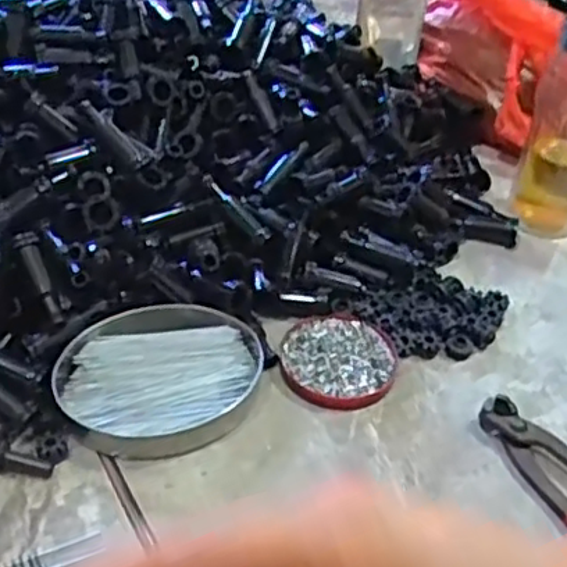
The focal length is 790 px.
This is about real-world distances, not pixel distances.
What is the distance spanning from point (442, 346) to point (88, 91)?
340 millimetres

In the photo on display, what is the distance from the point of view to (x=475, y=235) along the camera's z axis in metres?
0.675

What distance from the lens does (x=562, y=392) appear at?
0.558 meters

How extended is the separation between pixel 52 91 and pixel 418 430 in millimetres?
398

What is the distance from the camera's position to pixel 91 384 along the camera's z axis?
507mm

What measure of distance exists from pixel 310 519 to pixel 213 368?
319 millimetres

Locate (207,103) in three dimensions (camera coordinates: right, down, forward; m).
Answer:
(-0.064, -0.151, 0.683)

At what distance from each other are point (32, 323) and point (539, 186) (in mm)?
435

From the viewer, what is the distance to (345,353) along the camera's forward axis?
55.8cm

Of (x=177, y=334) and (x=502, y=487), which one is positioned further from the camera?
(x=177, y=334)

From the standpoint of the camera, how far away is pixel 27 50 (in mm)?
667

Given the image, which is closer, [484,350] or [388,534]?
[388,534]

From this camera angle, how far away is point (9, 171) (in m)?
0.595

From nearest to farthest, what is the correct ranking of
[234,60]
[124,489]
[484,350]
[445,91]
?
[124,489] → [484,350] → [234,60] → [445,91]

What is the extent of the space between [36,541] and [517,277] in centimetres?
42.0

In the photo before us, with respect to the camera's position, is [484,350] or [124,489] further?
[484,350]

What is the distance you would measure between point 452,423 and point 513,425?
0.128 ft

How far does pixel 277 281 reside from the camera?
59.5cm

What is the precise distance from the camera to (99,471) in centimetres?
47.4

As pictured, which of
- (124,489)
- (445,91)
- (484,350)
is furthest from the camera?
(445,91)

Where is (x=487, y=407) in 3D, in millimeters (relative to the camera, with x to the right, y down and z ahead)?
(134, 82, 522)

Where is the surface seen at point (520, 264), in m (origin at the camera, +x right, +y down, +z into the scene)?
(0.195, -0.015, 0.663)

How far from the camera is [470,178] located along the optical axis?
2.415 ft
